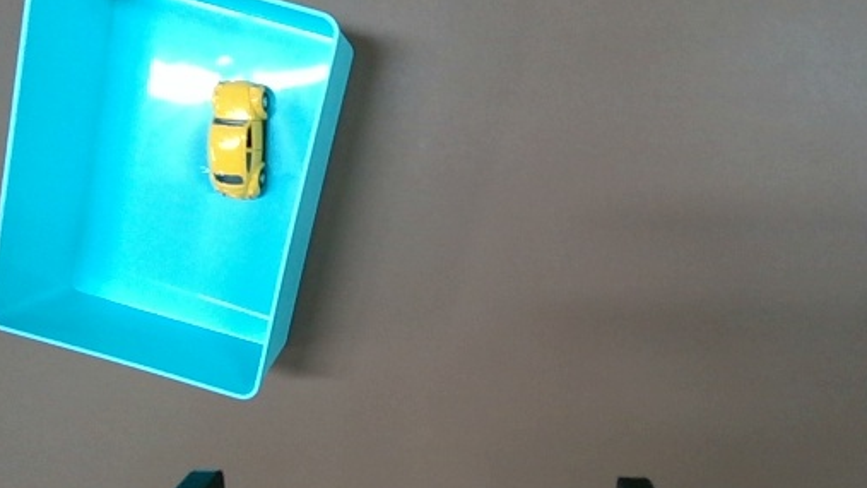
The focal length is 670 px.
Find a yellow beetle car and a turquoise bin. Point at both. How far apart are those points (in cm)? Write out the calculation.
Yellow beetle car: pixel (235, 141), depth ≈ 58.0 cm
Turquoise bin: pixel (40, 170), depth ≈ 56.7 cm
Difference across the image ≈ 16.7 cm
Depth difference = 58.0 - 56.7 = 1.3 cm
Distance = sqrt(difference across the image^2 + depth difference^2) = sqrt(16.7^2 + 1.3^2) = 16.8 cm
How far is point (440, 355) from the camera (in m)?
0.647
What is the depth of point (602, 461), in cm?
66.0
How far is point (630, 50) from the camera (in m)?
0.581
